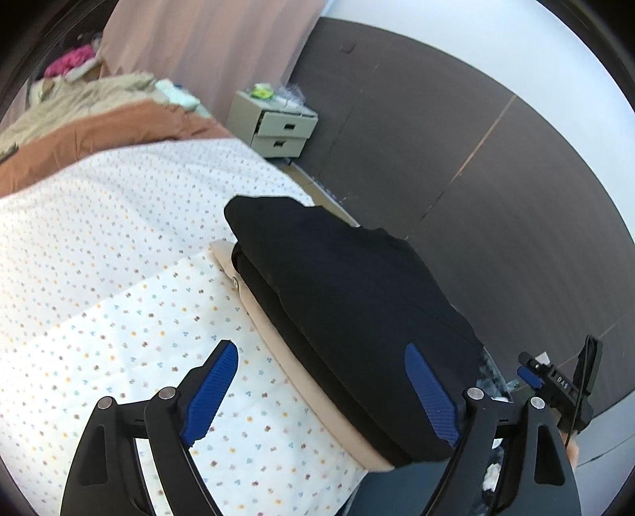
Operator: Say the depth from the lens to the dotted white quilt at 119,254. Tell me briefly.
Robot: Roughly 310 millimeters from the viewpoint.
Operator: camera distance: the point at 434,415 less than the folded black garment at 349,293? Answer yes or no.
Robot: yes
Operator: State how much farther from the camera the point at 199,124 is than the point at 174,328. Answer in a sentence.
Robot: It's 342 millimeters deeper.
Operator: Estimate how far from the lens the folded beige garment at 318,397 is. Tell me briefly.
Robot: About 278 millimeters from the camera.
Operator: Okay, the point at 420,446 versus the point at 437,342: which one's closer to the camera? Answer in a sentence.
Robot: Pretty sure it's the point at 420,446.
